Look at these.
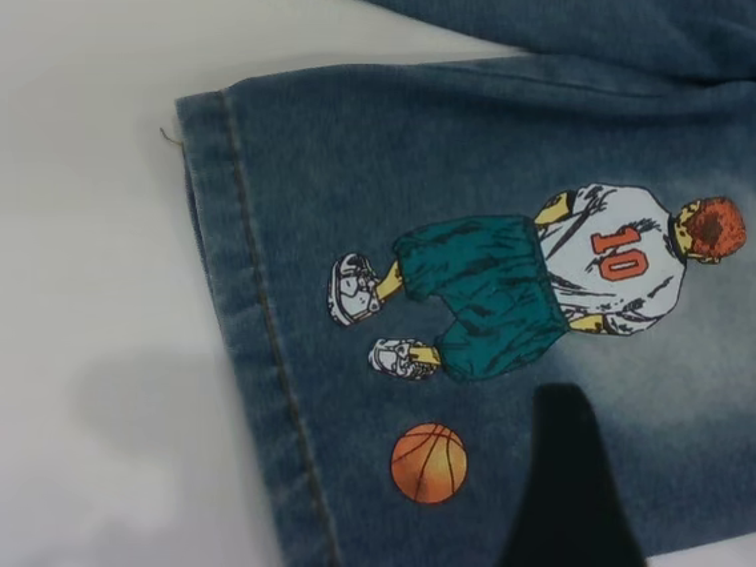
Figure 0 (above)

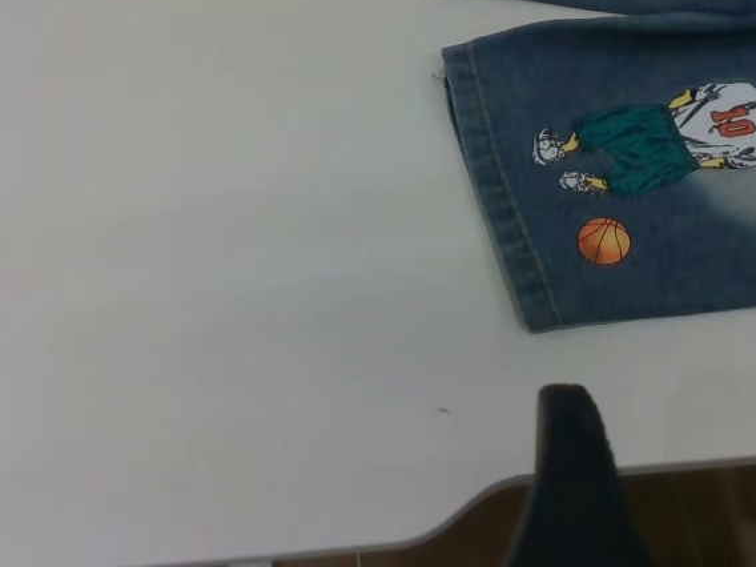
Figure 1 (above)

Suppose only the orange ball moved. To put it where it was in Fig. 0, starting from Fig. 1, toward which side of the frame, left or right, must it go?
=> left
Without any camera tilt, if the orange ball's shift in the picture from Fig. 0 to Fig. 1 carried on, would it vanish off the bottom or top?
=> top
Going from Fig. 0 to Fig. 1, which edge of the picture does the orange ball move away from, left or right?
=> left
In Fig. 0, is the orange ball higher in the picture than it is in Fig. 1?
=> no
